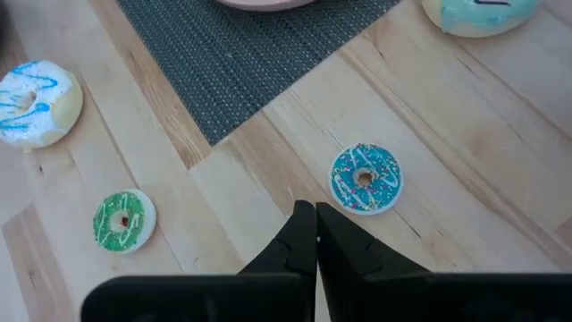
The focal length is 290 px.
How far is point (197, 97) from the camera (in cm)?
25.4
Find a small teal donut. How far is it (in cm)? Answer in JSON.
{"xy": [366, 175], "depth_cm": 20.0}
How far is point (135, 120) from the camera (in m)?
0.26
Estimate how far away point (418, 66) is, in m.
0.22
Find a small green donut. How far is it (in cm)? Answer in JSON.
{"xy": [126, 215], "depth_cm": 22.5}
